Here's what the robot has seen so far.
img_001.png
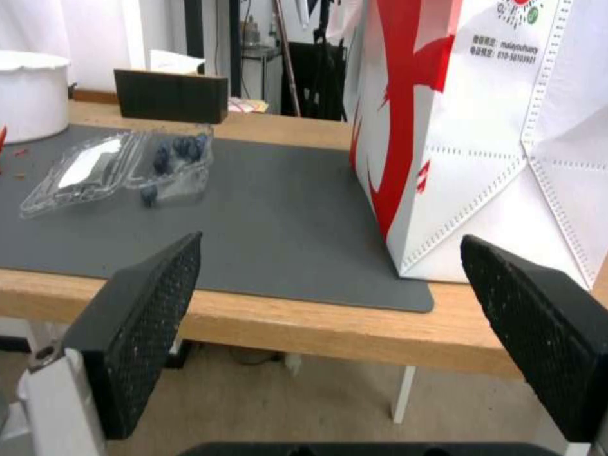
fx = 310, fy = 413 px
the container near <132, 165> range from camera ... 414 millimetres
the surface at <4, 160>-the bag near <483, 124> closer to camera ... The bag near <483, 124>
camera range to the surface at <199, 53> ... 952 millimetres
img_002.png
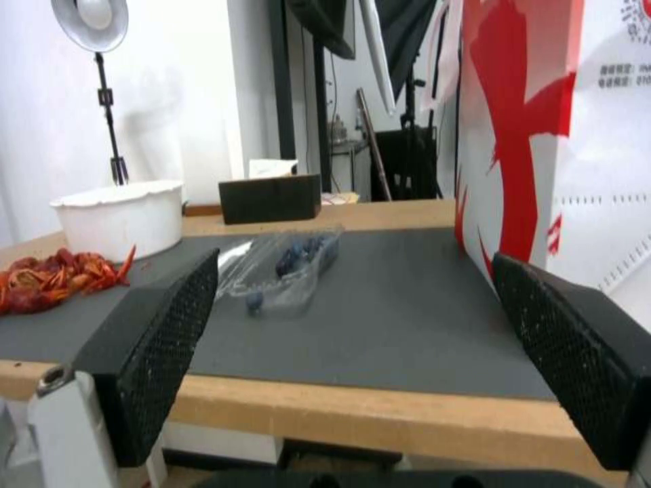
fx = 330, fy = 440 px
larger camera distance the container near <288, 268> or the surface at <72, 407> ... The container near <288, 268>
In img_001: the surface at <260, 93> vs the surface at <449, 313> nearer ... The surface at <449, 313>
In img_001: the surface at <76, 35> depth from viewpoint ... 777 millimetres
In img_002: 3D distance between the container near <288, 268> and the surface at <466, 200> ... 240 millimetres
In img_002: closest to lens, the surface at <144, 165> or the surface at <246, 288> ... The surface at <246, 288>
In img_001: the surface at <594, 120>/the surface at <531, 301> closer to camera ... The surface at <531, 301>
